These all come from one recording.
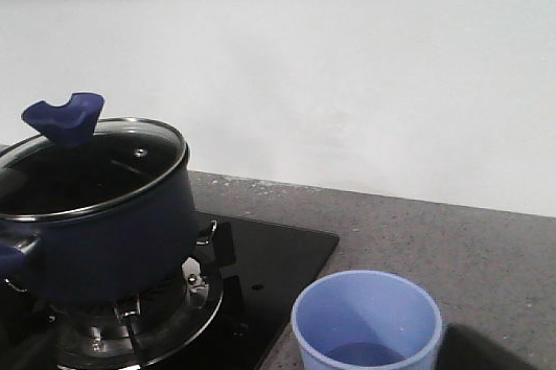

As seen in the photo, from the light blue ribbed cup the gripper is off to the left.
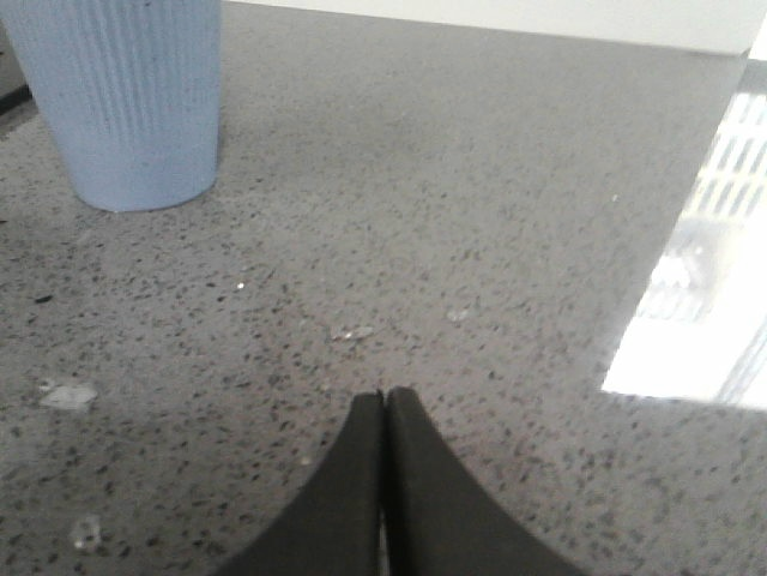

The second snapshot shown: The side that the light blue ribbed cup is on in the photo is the left.
